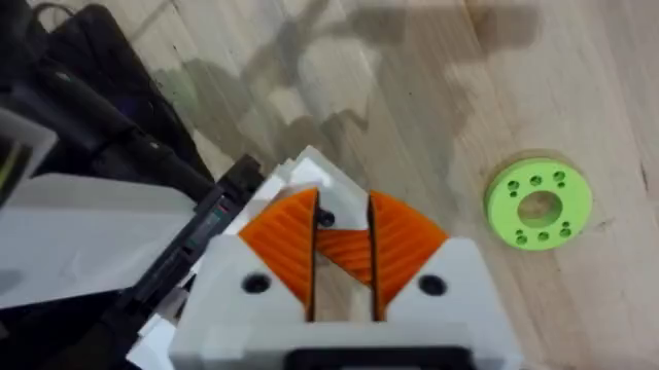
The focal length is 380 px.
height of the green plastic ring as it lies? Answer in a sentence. As it sits, the green plastic ring is 2.1 cm tall.
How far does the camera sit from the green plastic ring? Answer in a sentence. The green plastic ring sits 36.2 cm from the camera.
